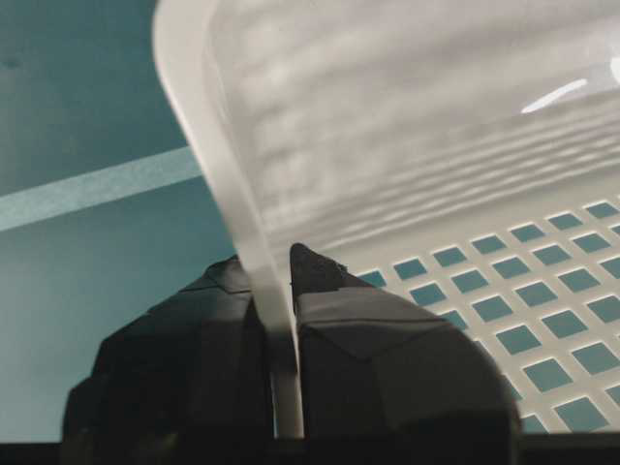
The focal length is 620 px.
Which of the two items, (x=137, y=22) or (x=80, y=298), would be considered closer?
(x=137, y=22)

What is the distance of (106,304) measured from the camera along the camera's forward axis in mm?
242

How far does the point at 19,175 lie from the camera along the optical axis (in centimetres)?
20.6

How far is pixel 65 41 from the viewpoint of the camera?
191 millimetres

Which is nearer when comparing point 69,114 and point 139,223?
point 69,114

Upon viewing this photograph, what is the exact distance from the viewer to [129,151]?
0.215 metres

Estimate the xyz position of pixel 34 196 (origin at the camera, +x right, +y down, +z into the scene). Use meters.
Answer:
(-0.091, -0.011, 0.211)

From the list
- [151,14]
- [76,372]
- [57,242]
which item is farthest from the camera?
[76,372]

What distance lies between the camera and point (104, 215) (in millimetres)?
223

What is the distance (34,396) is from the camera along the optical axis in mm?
255

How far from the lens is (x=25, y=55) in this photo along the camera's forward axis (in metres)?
0.189

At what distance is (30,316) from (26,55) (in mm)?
99

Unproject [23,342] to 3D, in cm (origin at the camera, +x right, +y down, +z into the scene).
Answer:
(-10.7, 4.4, 23.9)

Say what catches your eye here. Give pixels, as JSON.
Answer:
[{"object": "thin rim wall", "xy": [261, 263]}]

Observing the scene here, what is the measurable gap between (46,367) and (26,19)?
13.7 centimetres

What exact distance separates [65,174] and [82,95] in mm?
29

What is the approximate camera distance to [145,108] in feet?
0.686
